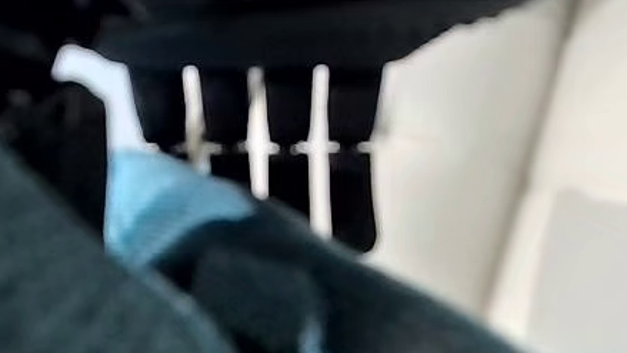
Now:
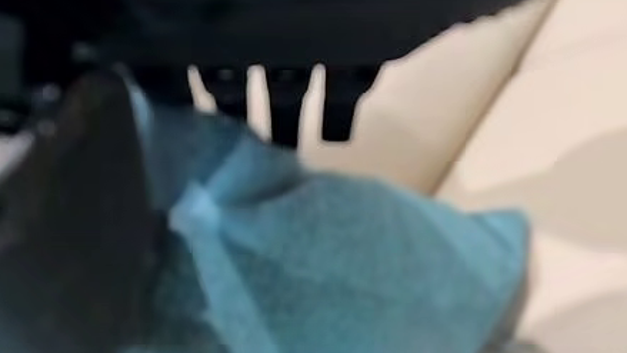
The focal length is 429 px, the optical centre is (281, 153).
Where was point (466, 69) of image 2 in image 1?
[487, 193]
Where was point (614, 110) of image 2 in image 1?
[583, 221]
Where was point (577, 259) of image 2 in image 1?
[578, 321]
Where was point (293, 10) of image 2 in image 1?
on the gripper
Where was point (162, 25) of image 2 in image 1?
on the gripper
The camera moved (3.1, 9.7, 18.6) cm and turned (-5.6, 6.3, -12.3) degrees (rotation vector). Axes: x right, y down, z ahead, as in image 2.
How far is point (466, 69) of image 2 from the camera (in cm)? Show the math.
In image 1: (487, 193)
Lens distortion: small
Corrected for the turn = (487, 193) rotated by (5.6, -6.3, 12.3) degrees = (422, 186)
Parallax in y = 186 - 69 = 117 px
Pixels from centre = 186 - 153 = 33 px
Depth = (focal length · move down - pixels from centre · move ahead) / parallax = (429 · 9.7 - 33 · 18.6) / 117 = (4161.3 - 613.8) / 117 = 3547.5 / 117 = 30.3 cm
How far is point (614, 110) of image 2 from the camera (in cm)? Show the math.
In image 1: (583, 221)
Lens distortion: small
Corrected for the turn = (583, 221) rotated by (5.6, -6.3, 12.3) degrees = (498, 229)
Parallax in y = 229 - 110 = 119 px
Pixels from centre = 229 - 153 = 76 px
Depth = (focal length · move down - pixels from centre · move ahead) / parallax = (429 · 9.7 - 76 · 18.6) / 119 = (4161.3 - 1413.6) / 119 = 2747.7 / 119 = 23.1 cm
